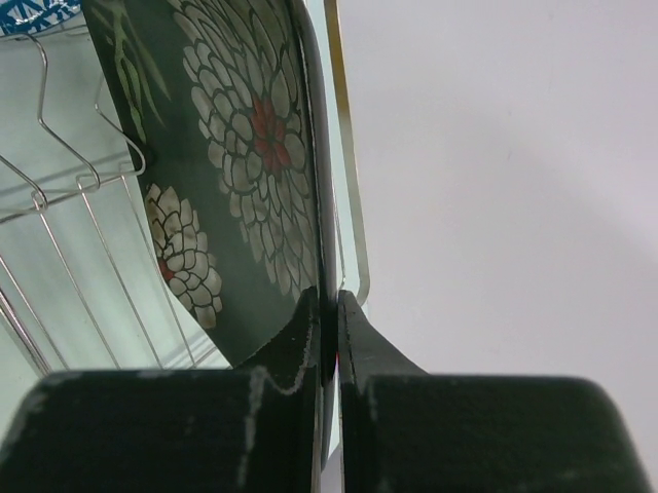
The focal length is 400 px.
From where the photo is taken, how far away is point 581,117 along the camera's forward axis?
415mm

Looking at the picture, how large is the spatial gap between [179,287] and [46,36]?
19.5 cm

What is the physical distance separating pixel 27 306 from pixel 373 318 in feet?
1.780

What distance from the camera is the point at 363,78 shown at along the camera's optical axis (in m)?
0.534

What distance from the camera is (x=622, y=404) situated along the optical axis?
1.735ft

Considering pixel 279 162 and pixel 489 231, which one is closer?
pixel 279 162

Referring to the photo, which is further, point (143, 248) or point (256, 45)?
point (143, 248)

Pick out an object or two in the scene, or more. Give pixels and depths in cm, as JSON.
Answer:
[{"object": "dark square plate", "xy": [238, 154], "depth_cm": 17.8}]

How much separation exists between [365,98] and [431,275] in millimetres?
278

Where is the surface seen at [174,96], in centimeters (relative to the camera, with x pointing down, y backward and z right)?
(-7.4, -19.5, -7.6)

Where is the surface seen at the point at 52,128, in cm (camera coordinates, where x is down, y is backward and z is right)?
(-8.4, -28.2, -19.6)

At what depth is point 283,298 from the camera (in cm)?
18.5

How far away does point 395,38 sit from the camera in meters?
0.487

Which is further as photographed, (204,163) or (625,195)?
(625,195)

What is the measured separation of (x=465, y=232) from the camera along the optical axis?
551 millimetres

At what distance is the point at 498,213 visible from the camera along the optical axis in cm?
51.3

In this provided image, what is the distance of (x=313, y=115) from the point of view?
11.8 centimetres

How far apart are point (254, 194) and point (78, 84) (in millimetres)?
210
